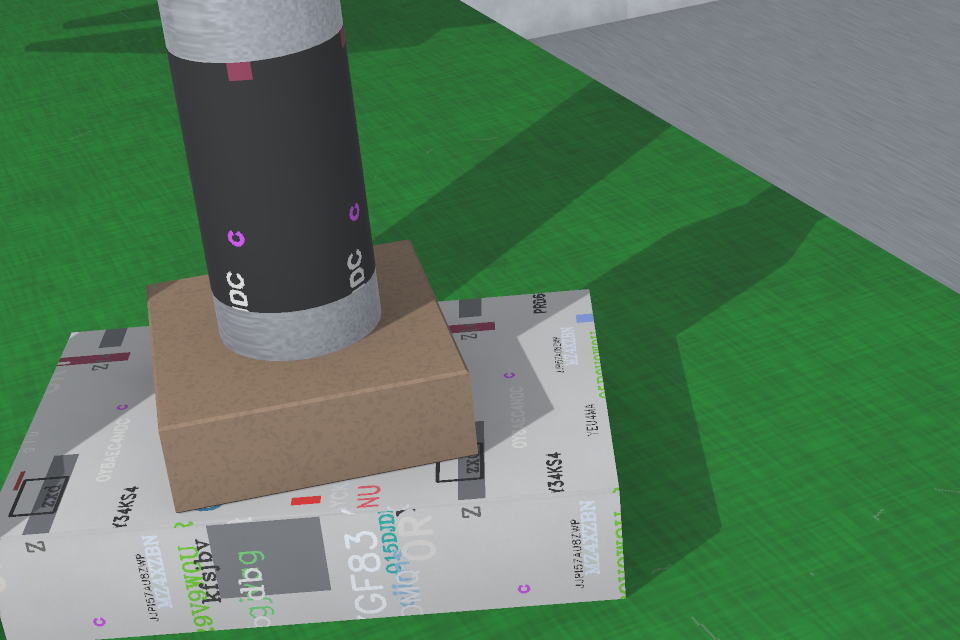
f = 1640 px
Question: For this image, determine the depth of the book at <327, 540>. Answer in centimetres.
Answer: 44 centimetres

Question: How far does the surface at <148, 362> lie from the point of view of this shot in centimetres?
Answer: 52 centimetres

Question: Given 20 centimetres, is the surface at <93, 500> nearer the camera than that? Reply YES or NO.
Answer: NO

